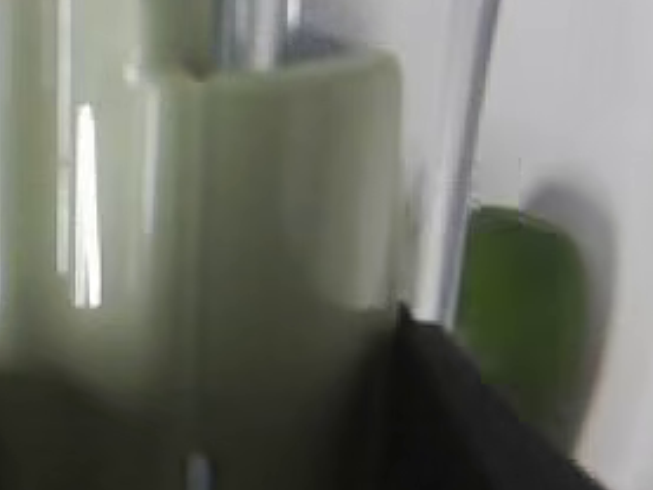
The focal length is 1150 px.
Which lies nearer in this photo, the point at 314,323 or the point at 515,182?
the point at 314,323

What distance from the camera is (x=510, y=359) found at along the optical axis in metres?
0.315

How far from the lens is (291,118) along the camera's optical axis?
9.2 cm

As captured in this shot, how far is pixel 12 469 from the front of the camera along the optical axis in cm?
10.6

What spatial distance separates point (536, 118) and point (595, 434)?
0.089 metres

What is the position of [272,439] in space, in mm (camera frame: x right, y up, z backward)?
(-5, -17, -101)

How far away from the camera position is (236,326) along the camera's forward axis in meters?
0.096

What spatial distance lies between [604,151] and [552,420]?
0.243 feet

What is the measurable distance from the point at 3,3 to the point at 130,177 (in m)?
0.019

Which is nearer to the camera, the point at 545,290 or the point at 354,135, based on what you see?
the point at 354,135

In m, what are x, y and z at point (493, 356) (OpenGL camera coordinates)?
(0.043, -0.029, -0.314)

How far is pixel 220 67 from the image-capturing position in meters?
0.089

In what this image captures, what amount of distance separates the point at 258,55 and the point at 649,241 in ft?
0.792

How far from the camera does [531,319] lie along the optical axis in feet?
1.037

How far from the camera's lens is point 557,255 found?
32.4cm

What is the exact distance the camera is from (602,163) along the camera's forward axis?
327mm
